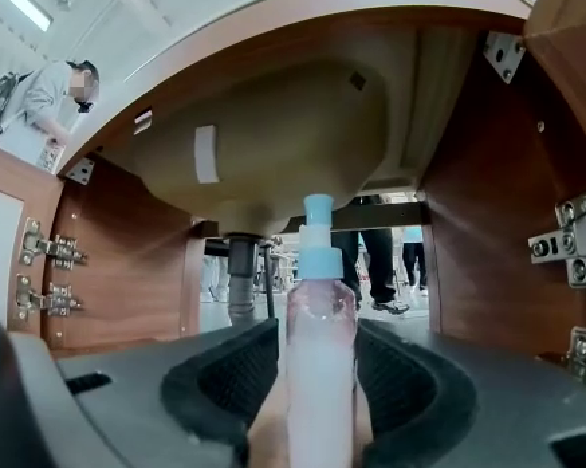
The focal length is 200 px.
1. What distance is the spot at (239, 243) from the camera at?
26.3 centimeters
2. How far is the spot at (162, 232) beyond the spot at (447, 272) as seen from the camera?
19.5 centimeters
3. Quick one: depth of the spot at (268, 47)?
8.3 centimeters
4. If I drew a straight line from the spot at (239, 243) to the spot at (164, 71), how long would it be?
20.1 centimeters
5. Measured from the camera, is the spot at (164, 71) farther than the spot at (392, 109)?
Nope
